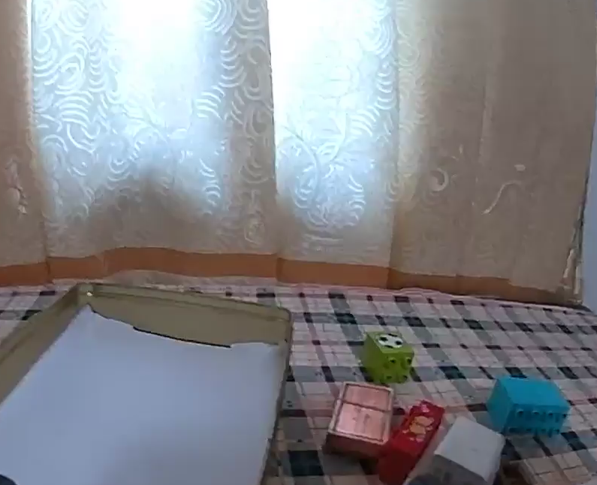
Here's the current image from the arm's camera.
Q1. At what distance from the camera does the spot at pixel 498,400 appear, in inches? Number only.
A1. 13.5

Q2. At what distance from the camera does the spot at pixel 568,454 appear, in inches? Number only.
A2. 12.0

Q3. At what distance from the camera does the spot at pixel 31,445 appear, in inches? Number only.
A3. 9.1

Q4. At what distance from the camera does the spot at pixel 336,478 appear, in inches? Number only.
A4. 10.3

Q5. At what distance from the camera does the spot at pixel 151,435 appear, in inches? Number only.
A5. 10.5

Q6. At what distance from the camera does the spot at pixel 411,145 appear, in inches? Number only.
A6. 21.5

